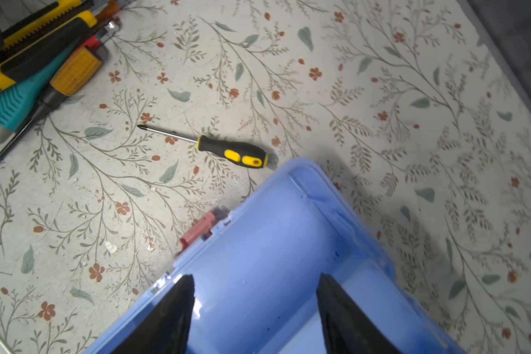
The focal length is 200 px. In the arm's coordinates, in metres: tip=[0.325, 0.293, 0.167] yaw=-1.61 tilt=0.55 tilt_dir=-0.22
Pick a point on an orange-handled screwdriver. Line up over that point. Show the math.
Orange-handled screwdriver: pixel (75, 70)
Spot straight below the gripper: (242, 226)
Offset right in the image ≈ -0.183 m
Offset up in the image ≈ 0.166 m
Image right, in the arm's axes = (cos(yaw), sin(yaw)) = (cos(-1.61), sin(-1.61)) = (-0.039, -0.999)
Image up, in the arm's axes = (-sin(yaw), cos(yaw)) = (0.999, -0.039)
Move = offset right × image right + offset up × image up = -0.183 × (-0.039, -0.999) + 0.166 × (0.999, -0.039) = (0.173, 0.176) m
Target = tip + move = (0.325, 0.293) + (0.173, 0.176) = (0.498, 0.469) m
Distance to move = √(0.173² + 0.176²) = 0.247 m
Lined up before the move (within 0.02 m)? 0.247 ≥ 0.02, so no
